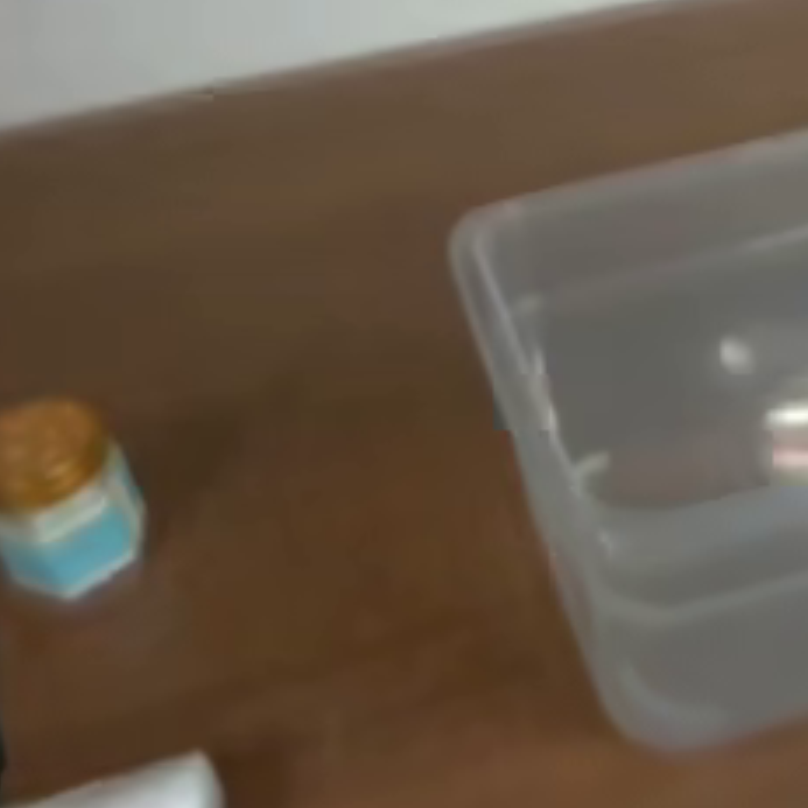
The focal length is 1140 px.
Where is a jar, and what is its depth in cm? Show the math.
Pixel: (47, 470)
Edge pixels: (9, 410), (97, 586)
Size in the image = sqrt((97 - 9)**2 + (586 - 410)**2) = 197 px
Actual size ~ 5.9 cm
Distance = focal length * actual size / size in the image = 1140 * 5.9 / 197 = 34.1 cm
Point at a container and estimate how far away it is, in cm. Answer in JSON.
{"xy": [701, 278], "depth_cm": 36.1}
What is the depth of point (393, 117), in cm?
57.6
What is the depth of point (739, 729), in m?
0.298
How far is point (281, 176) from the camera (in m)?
0.540
